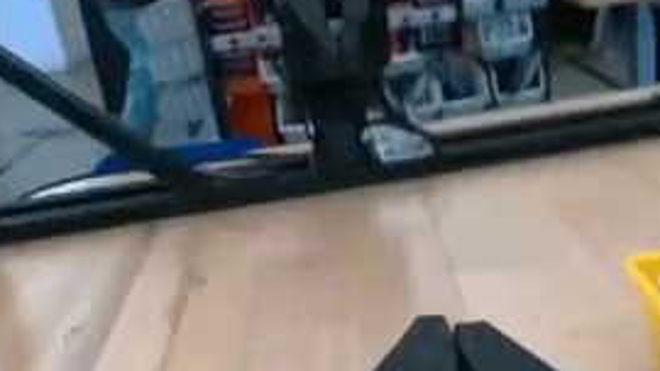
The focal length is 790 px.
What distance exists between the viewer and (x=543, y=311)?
46.9 cm

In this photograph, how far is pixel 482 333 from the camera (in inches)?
3.92

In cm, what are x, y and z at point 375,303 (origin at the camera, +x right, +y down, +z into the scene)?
(3.0, 7.7, 51.3)

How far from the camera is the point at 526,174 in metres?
0.698

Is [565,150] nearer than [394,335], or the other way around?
[394,335]

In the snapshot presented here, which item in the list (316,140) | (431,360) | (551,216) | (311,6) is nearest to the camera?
(431,360)

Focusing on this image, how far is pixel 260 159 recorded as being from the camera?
2.617 feet

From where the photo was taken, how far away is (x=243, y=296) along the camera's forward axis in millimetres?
553

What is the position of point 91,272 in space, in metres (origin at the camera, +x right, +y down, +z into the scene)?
(-0.187, 0.069, 0.633)

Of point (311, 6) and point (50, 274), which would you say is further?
point (50, 274)

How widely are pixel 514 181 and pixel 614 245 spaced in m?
0.154

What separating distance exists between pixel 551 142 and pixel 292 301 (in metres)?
0.329

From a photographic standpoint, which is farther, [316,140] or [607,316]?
[316,140]

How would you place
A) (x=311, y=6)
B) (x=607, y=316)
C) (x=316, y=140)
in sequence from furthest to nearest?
(x=316, y=140), (x=311, y=6), (x=607, y=316)

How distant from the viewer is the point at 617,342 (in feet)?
1.398

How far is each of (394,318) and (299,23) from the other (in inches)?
7.92

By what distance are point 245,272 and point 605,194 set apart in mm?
291

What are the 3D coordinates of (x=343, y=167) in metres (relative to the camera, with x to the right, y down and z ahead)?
(0.013, -0.016, 0.722)

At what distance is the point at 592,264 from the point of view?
0.518 metres

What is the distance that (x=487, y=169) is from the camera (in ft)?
2.359

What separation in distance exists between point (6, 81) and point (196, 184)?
184 millimetres

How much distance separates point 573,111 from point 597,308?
0.390 m

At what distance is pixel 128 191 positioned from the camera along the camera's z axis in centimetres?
75.1
